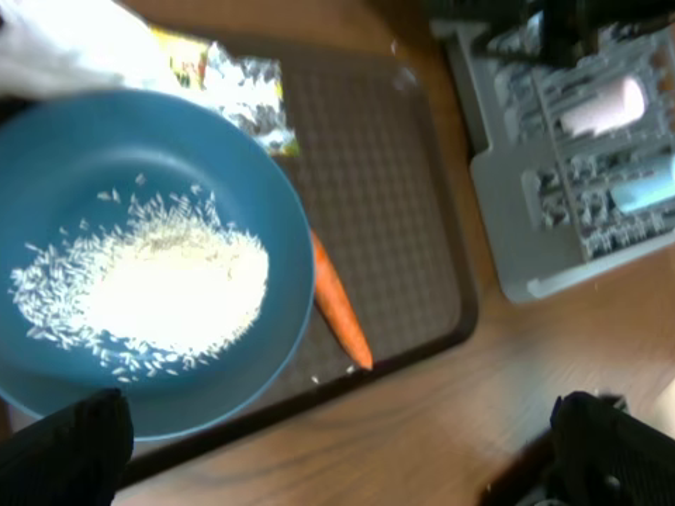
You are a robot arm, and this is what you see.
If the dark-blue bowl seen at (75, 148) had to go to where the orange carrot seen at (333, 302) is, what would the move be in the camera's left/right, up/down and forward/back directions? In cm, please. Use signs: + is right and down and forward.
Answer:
[15.3, 10.1, 8.4]
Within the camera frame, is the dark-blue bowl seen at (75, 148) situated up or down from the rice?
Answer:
up
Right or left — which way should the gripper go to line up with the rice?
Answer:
left
